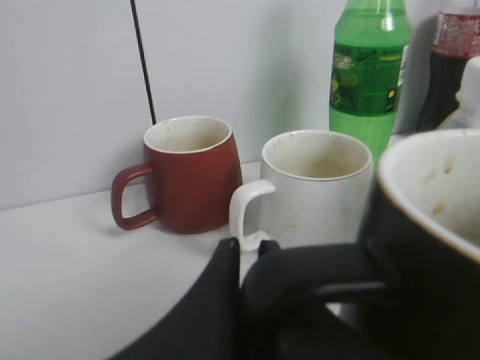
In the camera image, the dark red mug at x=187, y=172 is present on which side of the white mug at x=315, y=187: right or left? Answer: left
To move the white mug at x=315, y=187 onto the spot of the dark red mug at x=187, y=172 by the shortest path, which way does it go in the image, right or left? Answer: left
